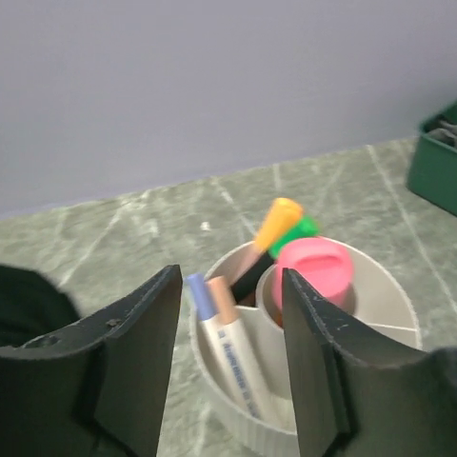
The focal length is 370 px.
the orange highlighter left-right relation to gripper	Right.
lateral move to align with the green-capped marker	4.5 centimeters to the right.
